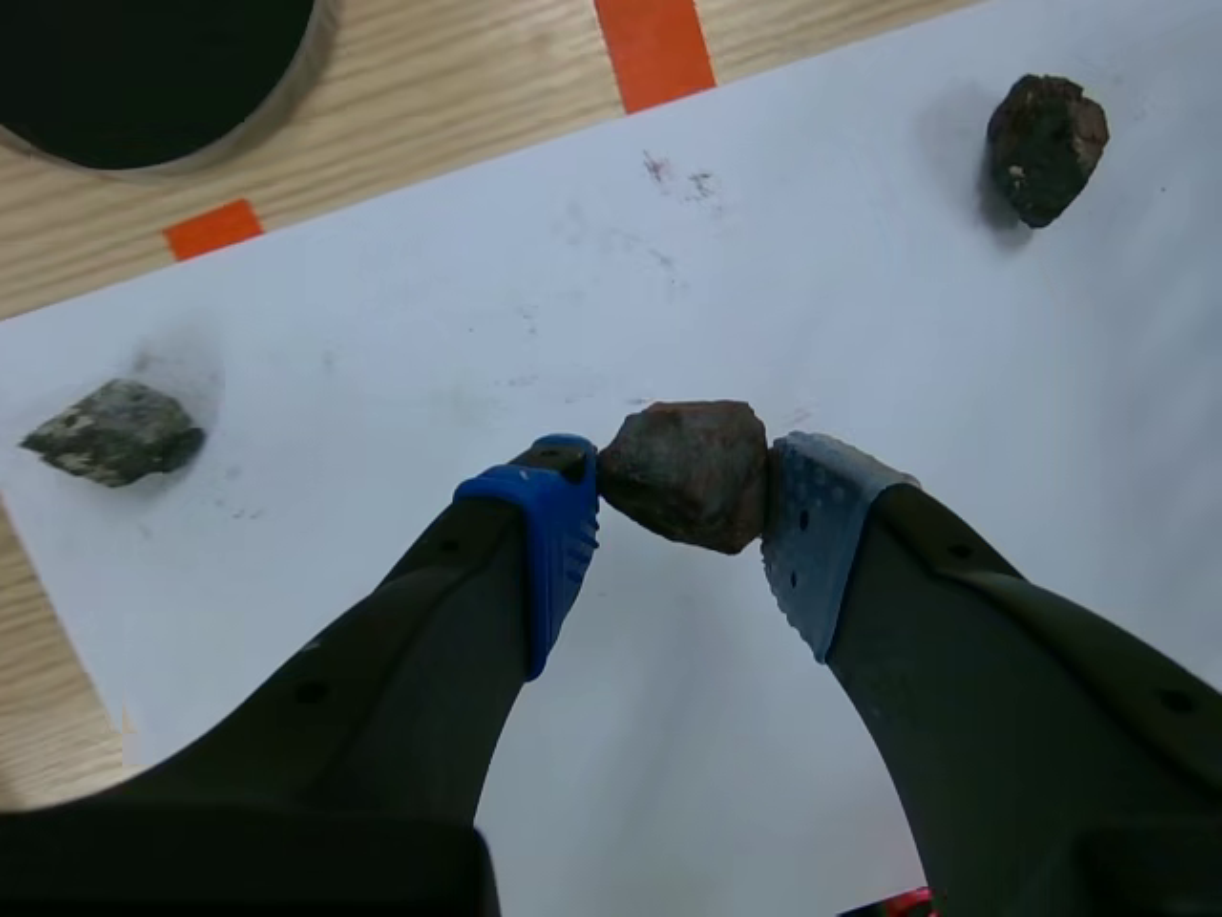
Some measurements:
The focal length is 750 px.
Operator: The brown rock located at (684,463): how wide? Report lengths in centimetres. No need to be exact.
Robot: 3 cm
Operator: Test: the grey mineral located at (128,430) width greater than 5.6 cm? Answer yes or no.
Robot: no
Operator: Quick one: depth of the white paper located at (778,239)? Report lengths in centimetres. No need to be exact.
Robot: 17 cm
